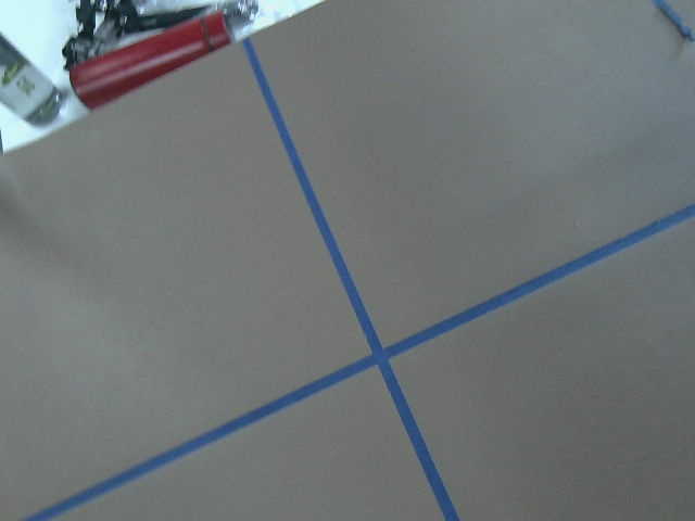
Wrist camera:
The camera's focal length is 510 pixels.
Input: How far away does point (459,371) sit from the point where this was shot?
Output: 42.6 cm
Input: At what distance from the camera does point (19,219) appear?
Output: 55.9 cm
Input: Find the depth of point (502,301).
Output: 44.0 cm
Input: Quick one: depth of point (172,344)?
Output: 47.9 cm
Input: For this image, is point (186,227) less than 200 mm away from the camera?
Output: No
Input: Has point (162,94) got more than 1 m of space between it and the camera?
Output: No
